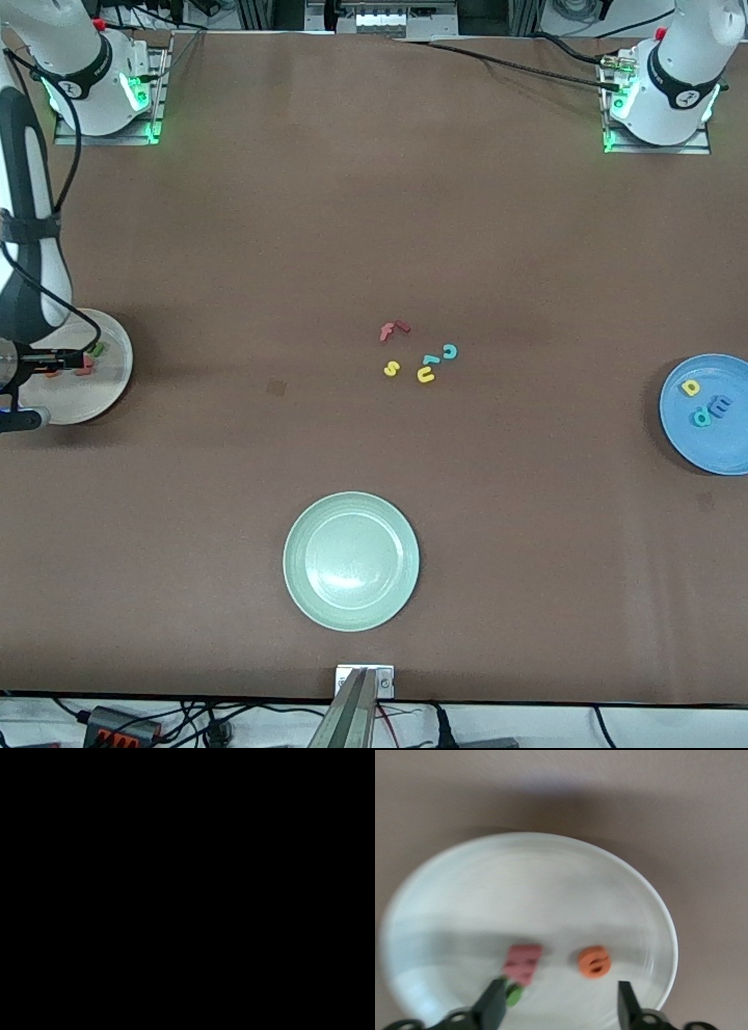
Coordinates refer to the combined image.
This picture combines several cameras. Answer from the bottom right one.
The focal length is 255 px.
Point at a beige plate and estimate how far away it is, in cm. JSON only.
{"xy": [447, 891], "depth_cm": 16.5}
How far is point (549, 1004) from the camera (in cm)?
21.6
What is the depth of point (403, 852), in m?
0.16
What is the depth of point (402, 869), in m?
0.17
